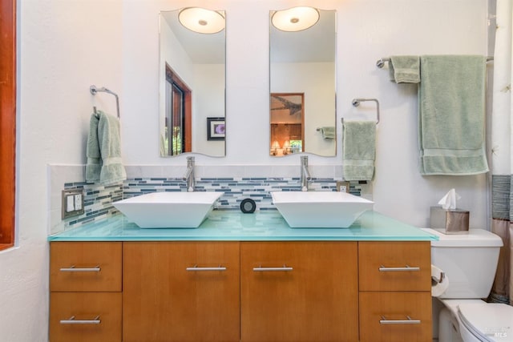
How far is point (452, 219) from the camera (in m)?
1.43
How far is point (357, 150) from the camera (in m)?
1.54
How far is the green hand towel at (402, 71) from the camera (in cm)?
152.0
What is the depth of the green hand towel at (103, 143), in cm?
128.4
